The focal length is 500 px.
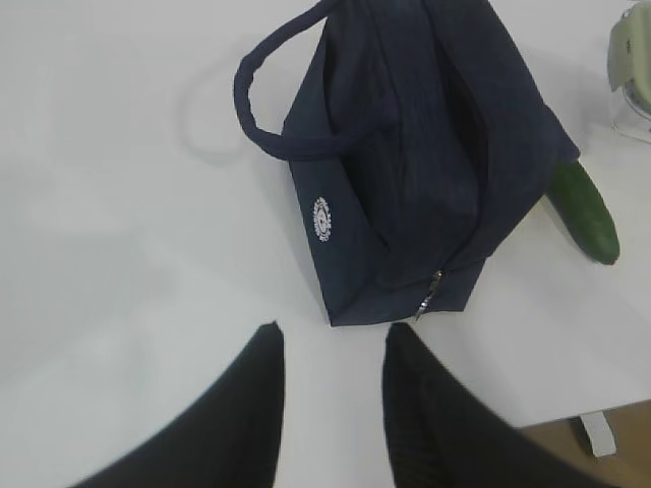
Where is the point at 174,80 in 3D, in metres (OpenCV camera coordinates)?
(-0.156, -0.152, 0.521)

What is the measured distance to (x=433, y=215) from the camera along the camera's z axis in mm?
300

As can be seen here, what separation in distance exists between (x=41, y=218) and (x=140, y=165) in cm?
9.3

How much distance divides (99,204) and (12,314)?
0.109 m

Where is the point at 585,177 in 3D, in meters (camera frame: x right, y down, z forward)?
(0.267, -0.052, 0.519)

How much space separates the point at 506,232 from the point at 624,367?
219mm

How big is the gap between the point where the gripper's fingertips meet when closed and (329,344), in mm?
295

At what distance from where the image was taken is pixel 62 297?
38.9cm

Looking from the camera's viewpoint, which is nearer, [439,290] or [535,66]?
[439,290]

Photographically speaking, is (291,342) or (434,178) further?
(291,342)

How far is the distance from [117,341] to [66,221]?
0.381 feet

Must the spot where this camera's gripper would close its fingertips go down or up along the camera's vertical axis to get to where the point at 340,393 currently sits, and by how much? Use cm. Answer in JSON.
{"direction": "down", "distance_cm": 9.8}

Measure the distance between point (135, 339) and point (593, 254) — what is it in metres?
0.431

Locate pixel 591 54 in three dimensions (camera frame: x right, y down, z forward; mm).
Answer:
(360, -234, 683)

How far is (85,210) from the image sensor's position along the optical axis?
0.429m

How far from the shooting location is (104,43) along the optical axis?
52.9 cm

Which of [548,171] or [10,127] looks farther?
[10,127]

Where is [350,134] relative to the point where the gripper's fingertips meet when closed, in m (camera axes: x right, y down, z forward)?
(0.013, -0.090, 0.195)

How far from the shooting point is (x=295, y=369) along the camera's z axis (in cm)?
39.3

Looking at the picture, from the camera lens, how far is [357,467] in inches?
14.39

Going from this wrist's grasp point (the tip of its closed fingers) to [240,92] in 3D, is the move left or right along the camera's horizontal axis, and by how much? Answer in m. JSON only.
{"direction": "left", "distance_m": 0.061}

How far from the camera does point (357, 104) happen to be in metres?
0.331

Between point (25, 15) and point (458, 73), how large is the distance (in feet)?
1.529

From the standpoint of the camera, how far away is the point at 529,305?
463mm

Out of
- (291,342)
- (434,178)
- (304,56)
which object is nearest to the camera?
(434,178)

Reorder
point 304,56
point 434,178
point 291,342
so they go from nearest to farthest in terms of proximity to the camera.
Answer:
point 434,178
point 291,342
point 304,56

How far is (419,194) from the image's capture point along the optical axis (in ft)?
0.960
